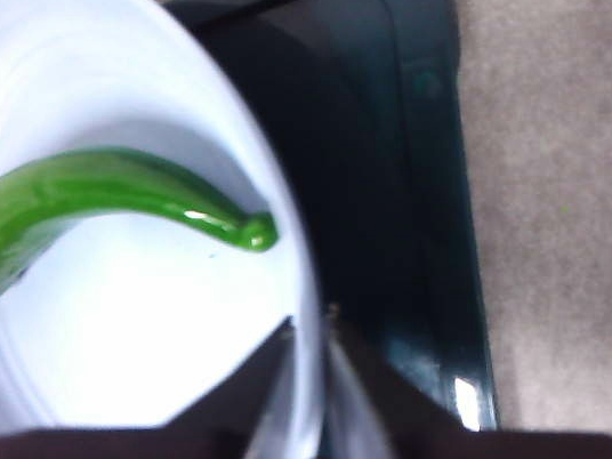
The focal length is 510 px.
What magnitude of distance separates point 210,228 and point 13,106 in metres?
0.096

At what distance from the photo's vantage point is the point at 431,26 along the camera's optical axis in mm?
119

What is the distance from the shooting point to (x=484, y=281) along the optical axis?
0.126m

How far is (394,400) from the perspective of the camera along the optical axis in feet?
0.290

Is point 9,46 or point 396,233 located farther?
point 9,46

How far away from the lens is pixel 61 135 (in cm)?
17.2

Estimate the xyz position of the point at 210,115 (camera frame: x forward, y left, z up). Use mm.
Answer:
(137, 25, 30)

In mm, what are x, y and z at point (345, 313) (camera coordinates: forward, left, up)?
(143, -11, -23)

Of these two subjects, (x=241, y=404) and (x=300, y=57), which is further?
(x=300, y=57)

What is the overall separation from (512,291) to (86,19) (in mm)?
135

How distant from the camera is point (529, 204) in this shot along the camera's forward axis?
0.387ft

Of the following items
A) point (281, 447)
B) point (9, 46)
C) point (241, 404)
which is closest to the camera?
point (241, 404)

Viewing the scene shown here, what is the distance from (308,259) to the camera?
123mm

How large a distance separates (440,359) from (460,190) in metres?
0.044

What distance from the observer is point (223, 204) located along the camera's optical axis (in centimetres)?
13.3

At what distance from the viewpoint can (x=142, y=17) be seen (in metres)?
0.134

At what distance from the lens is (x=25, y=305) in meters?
0.210

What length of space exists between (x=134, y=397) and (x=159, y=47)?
0.124m

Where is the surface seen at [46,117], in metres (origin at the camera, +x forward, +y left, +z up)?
(0.172, 0.086, 0.037)

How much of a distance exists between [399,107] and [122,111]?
84 millimetres

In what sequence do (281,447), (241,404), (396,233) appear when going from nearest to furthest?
(241,404) < (281,447) < (396,233)

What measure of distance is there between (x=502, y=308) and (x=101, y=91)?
0.425ft

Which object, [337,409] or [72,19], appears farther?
[72,19]
